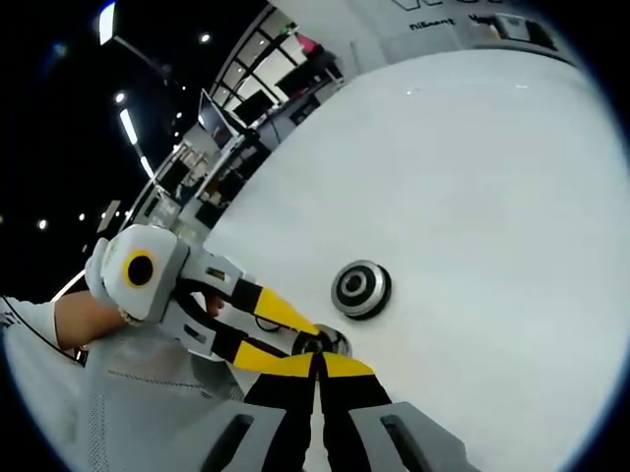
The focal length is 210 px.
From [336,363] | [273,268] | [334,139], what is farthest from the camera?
[334,139]

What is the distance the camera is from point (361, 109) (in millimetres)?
409

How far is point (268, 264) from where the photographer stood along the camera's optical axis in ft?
0.855

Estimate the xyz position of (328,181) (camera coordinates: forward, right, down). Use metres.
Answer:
(0.287, 0.015, -0.099)

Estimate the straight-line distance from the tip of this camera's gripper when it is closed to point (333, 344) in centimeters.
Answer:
0.7

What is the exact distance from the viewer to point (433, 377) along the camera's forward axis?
9.1 centimetres

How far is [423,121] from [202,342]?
37.3 centimetres

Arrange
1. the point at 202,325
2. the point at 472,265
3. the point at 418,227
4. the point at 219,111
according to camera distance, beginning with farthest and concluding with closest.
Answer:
the point at 219,111 → the point at 418,227 → the point at 202,325 → the point at 472,265

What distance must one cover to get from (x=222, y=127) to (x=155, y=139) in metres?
4.485

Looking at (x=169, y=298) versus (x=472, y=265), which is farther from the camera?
(x=169, y=298)

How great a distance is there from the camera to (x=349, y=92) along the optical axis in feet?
1.995

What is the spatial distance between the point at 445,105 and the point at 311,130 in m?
0.389

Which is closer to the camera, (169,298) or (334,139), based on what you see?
(169,298)

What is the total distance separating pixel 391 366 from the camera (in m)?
0.112

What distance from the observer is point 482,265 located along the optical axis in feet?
0.349

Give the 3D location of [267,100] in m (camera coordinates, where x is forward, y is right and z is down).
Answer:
(2.160, -0.661, -1.965)

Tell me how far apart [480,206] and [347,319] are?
0.461ft

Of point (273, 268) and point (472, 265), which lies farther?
point (273, 268)

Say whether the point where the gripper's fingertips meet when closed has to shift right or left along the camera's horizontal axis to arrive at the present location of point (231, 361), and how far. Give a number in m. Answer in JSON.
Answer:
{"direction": "left", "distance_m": 0.064}

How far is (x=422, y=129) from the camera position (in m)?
0.226

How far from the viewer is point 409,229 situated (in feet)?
0.530

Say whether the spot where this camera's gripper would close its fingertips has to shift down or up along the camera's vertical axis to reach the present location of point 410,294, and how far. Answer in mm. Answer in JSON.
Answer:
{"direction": "up", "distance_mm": 31}

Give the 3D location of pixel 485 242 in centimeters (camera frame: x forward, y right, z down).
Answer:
(11.2, 11.9, -0.6)

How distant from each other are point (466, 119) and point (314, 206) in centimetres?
25.0

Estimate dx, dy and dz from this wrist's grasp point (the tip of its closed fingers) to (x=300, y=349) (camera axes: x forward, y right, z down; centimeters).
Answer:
(1.1, -1.6, 0.9)

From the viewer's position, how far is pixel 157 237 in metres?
0.119

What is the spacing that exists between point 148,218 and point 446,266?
5445 millimetres
